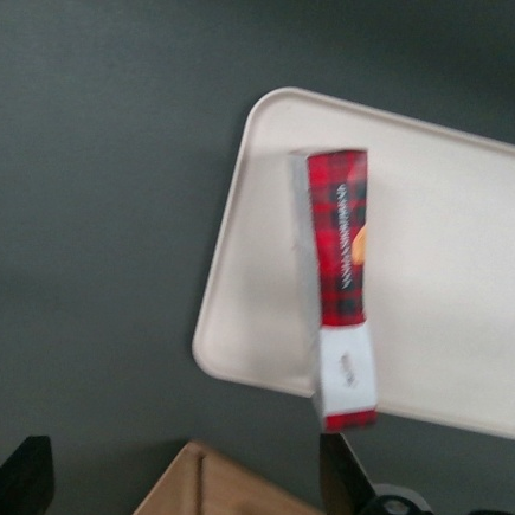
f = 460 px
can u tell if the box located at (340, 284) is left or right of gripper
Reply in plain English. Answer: Horizontally, the box located at (340, 284) is offset from the gripper to the right.
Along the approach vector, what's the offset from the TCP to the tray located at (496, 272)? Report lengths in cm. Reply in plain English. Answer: Only counting the approach direction, the tray located at (496, 272) is forward of the fingertip plane by 26.7 cm.
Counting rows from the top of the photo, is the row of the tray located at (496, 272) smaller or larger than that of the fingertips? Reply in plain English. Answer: The row number is smaller for the tray located at (496, 272).
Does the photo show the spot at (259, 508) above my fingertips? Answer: No.
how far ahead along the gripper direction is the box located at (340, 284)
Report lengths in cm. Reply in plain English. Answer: The box located at (340, 284) lies ahead of the gripper tips, along the gripper axis, by 14.9 cm.
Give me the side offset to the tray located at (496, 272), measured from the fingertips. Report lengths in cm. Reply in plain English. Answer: The lateral move that lines the hand up with the tray located at (496, 272) is 27.4 cm to the right.
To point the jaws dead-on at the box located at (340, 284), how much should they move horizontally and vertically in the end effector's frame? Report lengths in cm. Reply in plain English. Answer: Aligning the claw with the box located at (340, 284) in the gripper frame takes 9.6 cm to the right and 3.2 cm up.
